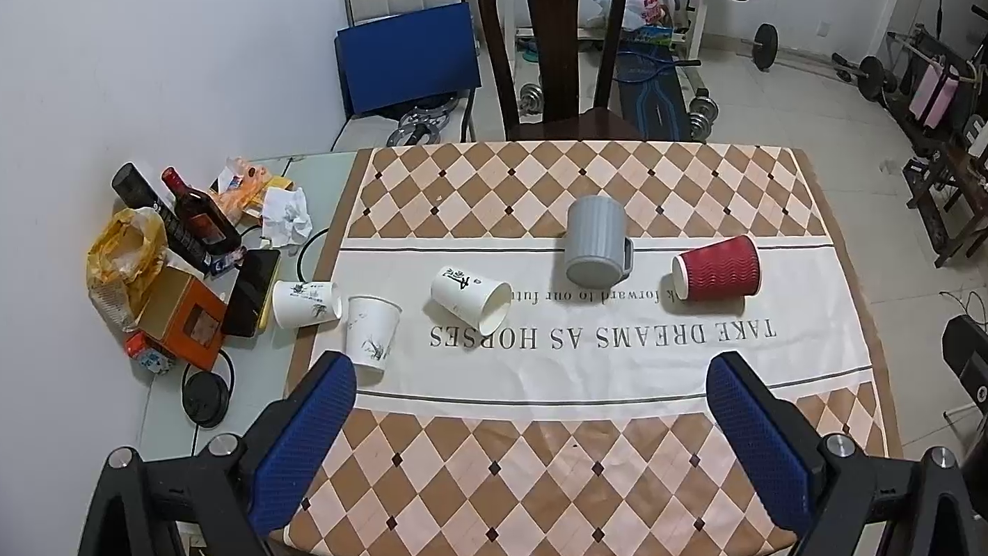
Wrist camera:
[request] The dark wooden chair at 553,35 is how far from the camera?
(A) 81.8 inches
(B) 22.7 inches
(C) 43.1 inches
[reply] C
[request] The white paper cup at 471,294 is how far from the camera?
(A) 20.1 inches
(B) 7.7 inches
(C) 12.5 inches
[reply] A
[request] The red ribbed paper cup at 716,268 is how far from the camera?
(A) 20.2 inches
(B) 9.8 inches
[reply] A
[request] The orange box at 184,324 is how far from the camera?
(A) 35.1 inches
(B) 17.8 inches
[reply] B
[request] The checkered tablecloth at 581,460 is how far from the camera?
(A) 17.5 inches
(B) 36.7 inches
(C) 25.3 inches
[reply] A
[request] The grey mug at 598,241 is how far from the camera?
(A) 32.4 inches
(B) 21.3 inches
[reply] B
